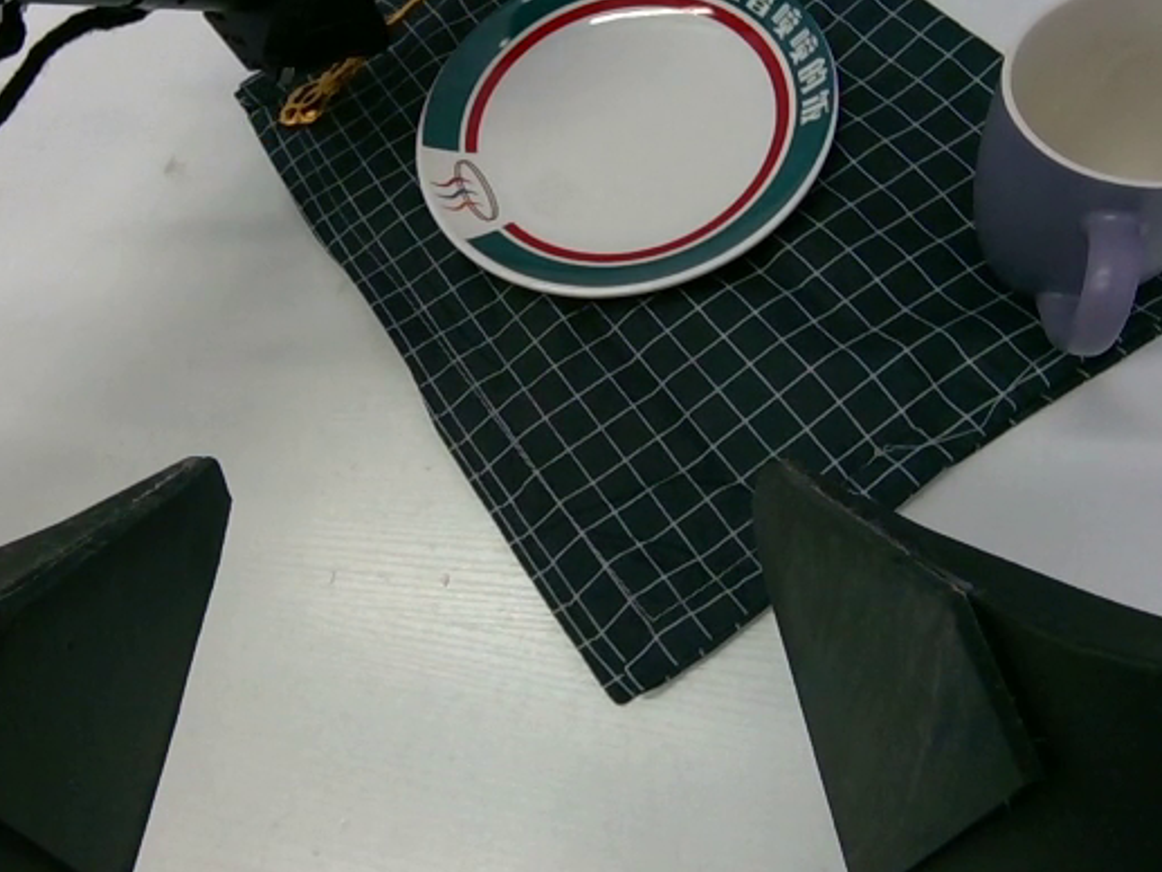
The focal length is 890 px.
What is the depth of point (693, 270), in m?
0.374
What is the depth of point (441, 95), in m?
0.459
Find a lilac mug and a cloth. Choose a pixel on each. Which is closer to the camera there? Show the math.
Lilac mug: pixel (1113, 73), depth ≈ 30.7 cm
Cloth: pixel (859, 349), depth ≈ 35.4 cm
Compare the depths: 30.7 < 35.4
Answer: lilac mug
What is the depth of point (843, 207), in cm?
38.3
